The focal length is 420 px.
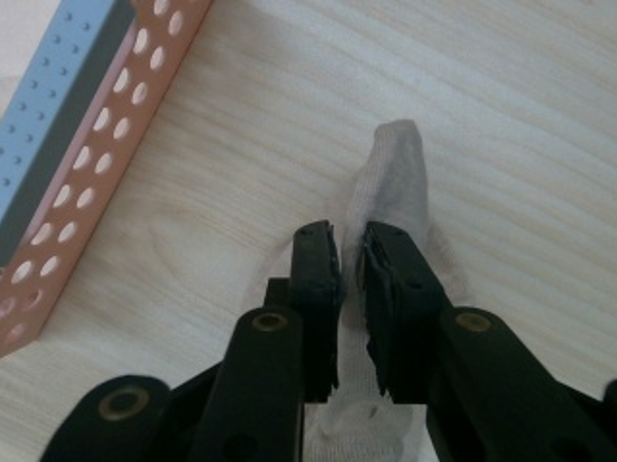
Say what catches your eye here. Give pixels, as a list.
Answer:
- beige sock (394, 183)

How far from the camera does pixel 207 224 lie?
0.182 m

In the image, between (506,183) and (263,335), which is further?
(506,183)

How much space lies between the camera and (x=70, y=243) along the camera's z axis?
16.6cm

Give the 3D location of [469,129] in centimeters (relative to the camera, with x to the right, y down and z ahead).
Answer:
(6.9, -4.4, 17.9)

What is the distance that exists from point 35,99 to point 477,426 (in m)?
0.113

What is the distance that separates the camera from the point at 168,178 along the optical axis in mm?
182

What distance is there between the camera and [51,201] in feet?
0.463

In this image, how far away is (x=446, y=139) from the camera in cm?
17.9

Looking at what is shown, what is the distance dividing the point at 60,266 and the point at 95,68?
3.83 inches

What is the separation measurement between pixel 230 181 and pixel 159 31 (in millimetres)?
63

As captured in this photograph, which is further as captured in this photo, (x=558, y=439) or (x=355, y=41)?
(x=355, y=41)

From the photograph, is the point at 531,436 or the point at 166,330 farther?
the point at 166,330

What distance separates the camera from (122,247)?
0.183 metres

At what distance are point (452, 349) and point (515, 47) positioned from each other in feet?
0.537

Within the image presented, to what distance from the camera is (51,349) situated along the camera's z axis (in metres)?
0.185

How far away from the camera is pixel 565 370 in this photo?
0.180 meters

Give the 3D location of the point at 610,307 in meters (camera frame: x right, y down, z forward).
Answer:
(0.130, 0.033, 0.179)
